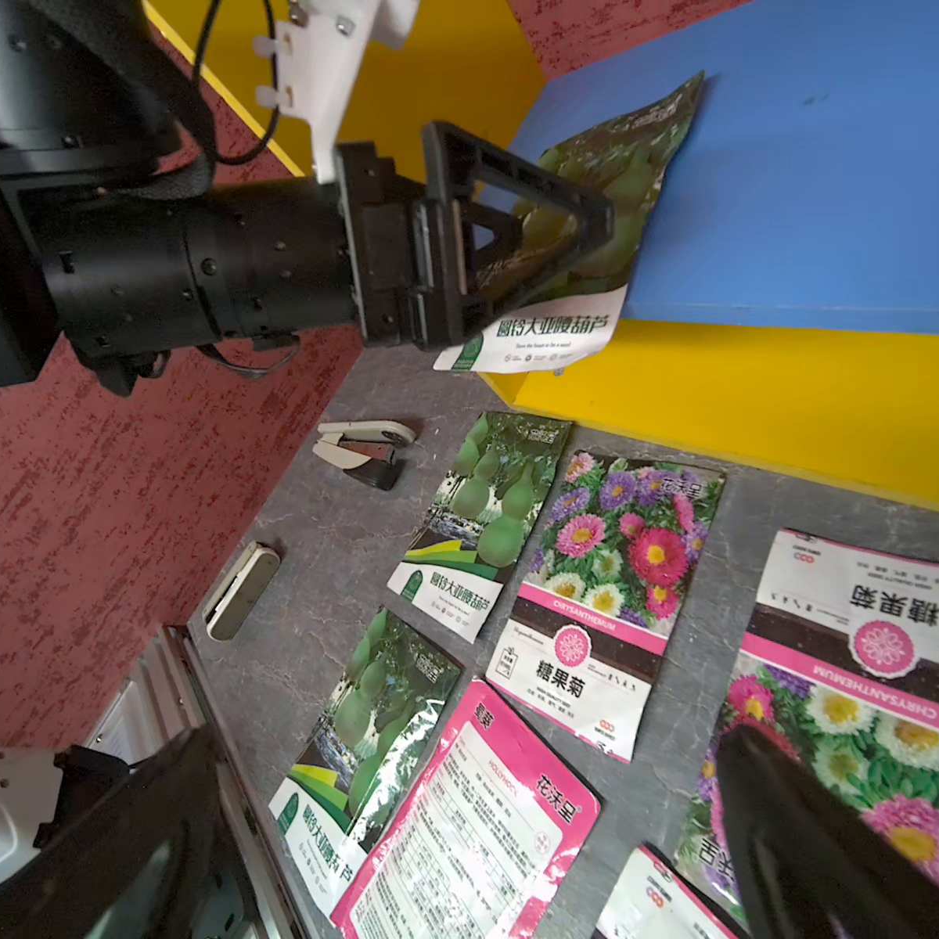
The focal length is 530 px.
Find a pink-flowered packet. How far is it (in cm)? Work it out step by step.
Location: (469, 862)
Edge pixels: (404, 803), (554, 893)
Apparent size = sqrt((554 - 404)**2 + (893 - 803)**2) = 175 px
True size ~ 11.2 cm
Depth = focal length * true size / apparent size = 530 * 11.2 / 175 = 33.9 cm
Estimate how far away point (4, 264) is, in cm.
17.5
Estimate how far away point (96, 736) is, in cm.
67.2
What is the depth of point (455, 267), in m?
0.17
